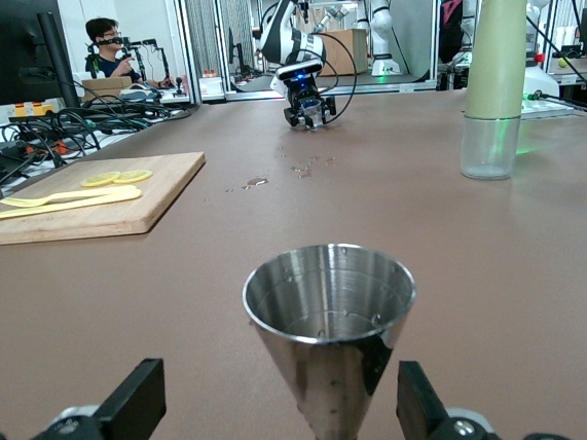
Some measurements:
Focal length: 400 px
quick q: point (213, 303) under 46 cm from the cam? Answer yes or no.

yes

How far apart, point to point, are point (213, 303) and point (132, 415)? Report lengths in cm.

19 cm

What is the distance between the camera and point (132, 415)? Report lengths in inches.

5 in

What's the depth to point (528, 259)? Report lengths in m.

0.34 m

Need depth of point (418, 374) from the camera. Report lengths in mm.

135 mm

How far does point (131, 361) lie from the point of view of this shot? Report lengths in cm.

26 cm

